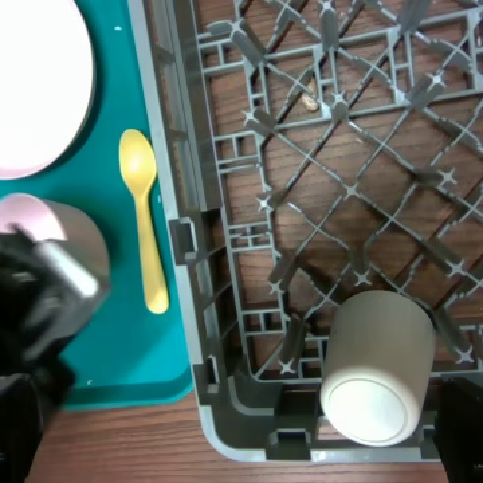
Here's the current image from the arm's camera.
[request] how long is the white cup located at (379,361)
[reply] 10.3 cm
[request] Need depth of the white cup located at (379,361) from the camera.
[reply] 24.9 cm
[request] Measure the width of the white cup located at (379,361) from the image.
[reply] 6.1 cm
